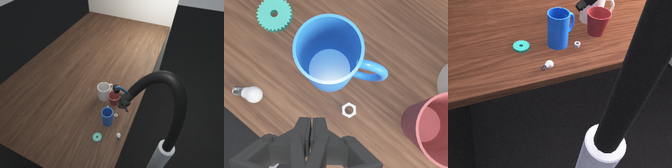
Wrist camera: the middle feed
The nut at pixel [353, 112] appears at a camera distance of 27.5 centimetres.
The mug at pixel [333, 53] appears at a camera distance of 28.9 centimetres.
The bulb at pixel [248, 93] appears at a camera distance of 26.0 centimetres.
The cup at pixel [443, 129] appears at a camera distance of 27.4 centimetres.
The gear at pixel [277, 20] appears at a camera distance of 28.7 centimetres.
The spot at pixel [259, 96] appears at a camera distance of 26.6 centimetres.
